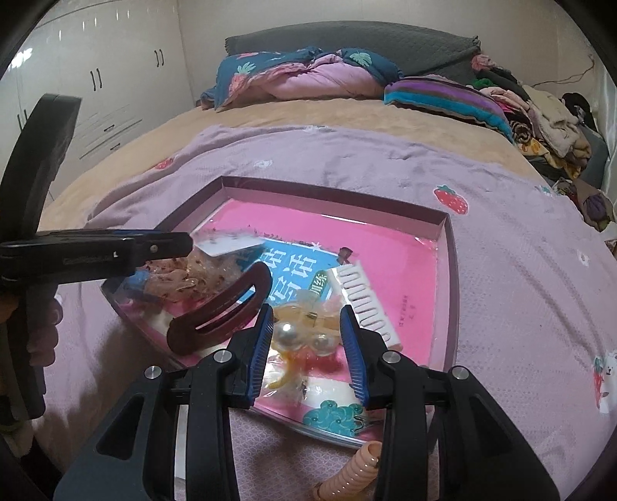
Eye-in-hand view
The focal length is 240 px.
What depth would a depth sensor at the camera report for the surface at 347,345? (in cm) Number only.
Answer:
10.0
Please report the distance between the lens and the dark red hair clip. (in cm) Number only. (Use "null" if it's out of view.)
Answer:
17.2
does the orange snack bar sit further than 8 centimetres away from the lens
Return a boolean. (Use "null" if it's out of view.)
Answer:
null
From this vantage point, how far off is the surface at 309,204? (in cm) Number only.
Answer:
28.5
